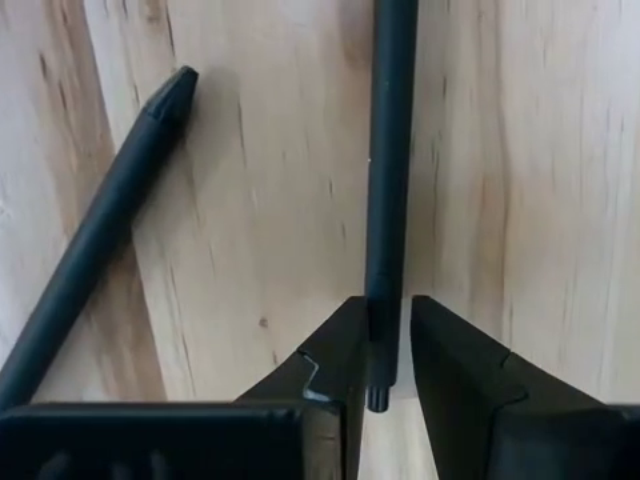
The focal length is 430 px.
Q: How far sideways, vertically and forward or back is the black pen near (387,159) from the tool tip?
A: left: 3 millimetres, up: 40 millimetres, forward: 4 millimetres
